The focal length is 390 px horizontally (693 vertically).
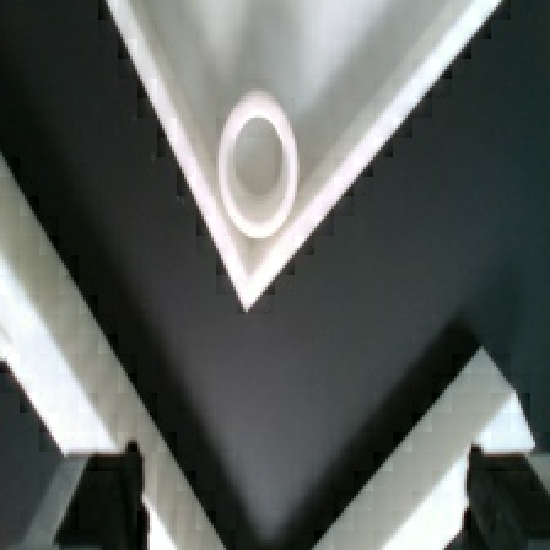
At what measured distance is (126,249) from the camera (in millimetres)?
188

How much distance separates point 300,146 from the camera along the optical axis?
17.9cm

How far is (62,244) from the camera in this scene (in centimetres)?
18.7

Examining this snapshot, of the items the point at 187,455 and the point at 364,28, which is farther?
the point at 187,455

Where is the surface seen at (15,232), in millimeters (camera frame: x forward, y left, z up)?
(169, 114, 9)

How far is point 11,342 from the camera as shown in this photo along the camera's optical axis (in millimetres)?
164

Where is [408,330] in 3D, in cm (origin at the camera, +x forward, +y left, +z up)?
(20.0, -6.7, -1.7)

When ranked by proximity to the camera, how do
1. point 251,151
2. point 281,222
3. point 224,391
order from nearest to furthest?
point 281,222 → point 251,151 → point 224,391

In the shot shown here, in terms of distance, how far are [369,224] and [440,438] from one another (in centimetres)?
7.0

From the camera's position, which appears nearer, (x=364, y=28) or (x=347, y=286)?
(x=364, y=28)

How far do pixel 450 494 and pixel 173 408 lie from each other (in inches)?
5.49

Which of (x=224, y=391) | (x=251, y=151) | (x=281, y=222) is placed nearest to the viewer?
(x=281, y=222)

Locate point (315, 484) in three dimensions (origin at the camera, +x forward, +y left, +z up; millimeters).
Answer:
(214, -20, -67)

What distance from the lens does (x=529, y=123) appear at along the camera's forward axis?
0.606ft

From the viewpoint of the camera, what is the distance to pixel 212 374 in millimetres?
201

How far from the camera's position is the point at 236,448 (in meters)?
0.209

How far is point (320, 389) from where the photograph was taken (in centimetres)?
20.4

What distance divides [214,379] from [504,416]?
0.139 metres

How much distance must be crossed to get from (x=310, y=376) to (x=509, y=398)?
93mm

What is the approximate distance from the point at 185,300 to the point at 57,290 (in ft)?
0.186

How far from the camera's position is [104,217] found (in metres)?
0.185

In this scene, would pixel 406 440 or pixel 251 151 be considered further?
pixel 406 440

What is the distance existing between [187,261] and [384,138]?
0.098 metres
